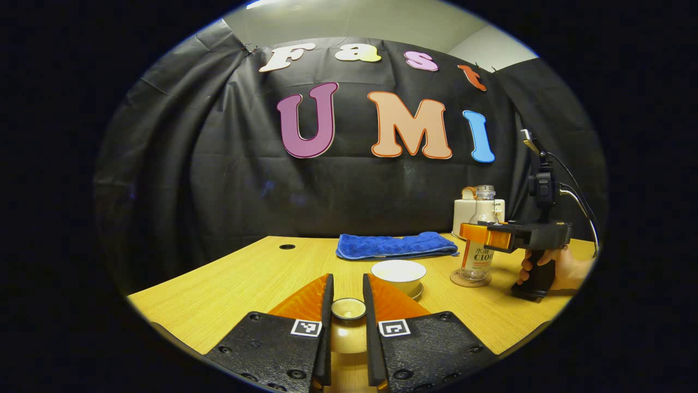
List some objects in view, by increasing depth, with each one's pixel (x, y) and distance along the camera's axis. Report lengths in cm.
1. white bowl: [406, 275], 22.0 cm
2. blue towel: [349, 246], 44.4 cm
3. white tissue box: [464, 209], 53.9 cm
4. orange letter M: [393, 114], 56.2 cm
5. purple letter U: [299, 147], 58.6 cm
6. blue letter I: [481, 152], 59.1 cm

